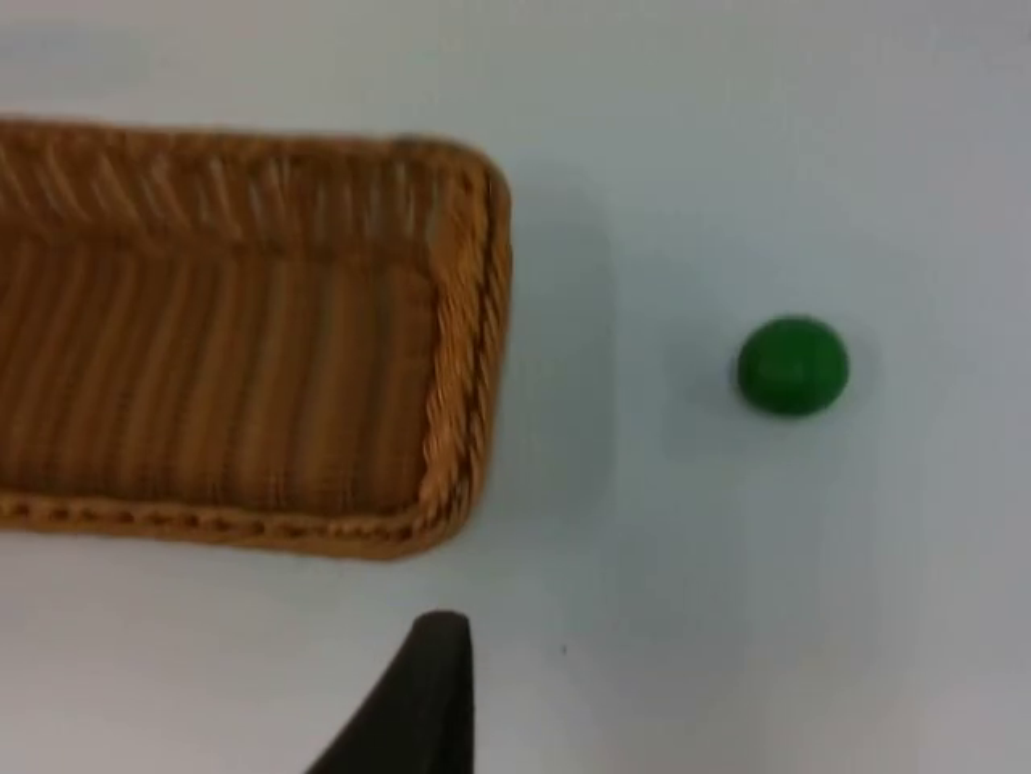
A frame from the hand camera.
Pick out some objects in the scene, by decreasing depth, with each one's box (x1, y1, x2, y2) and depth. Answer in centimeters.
brown wicker basket: [0, 119, 511, 558], 42.9 cm
green ball: [736, 316, 849, 416], 38.9 cm

